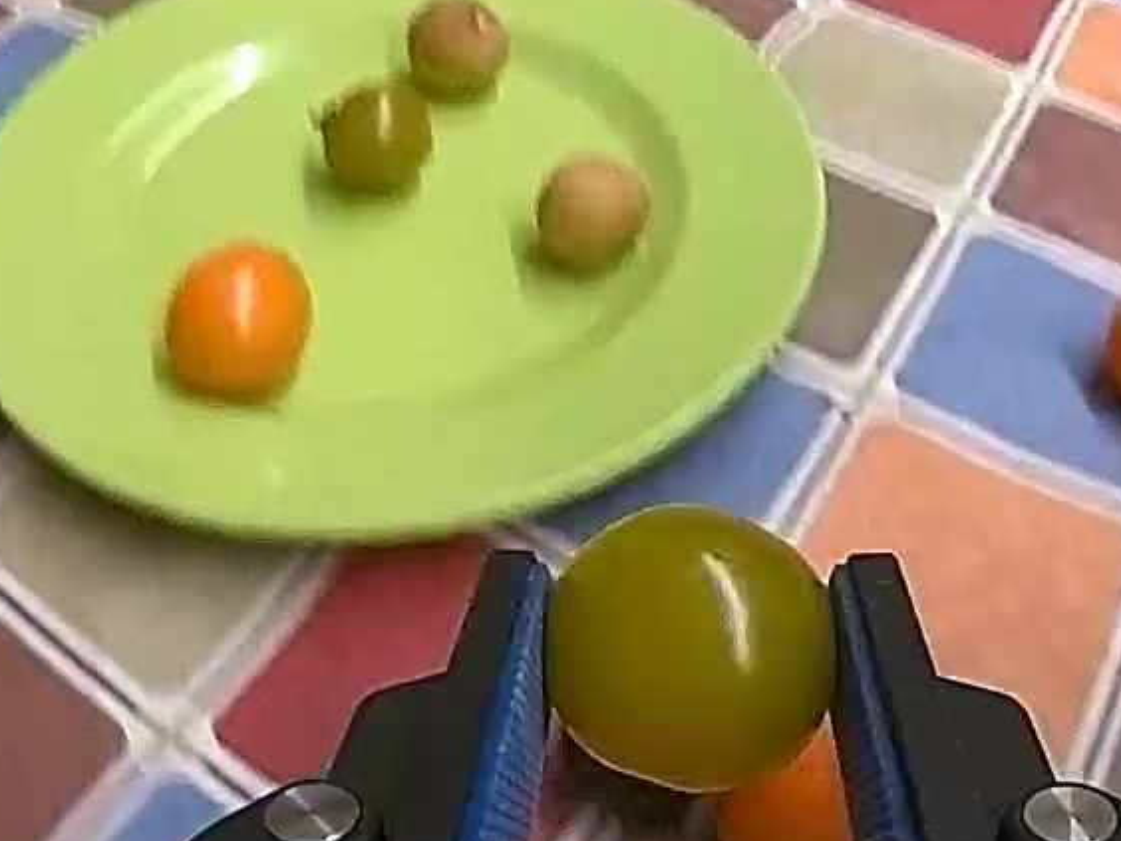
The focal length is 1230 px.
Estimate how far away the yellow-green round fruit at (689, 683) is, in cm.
11.7
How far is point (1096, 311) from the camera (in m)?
0.307
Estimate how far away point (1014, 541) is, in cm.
25.4
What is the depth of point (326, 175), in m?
0.314
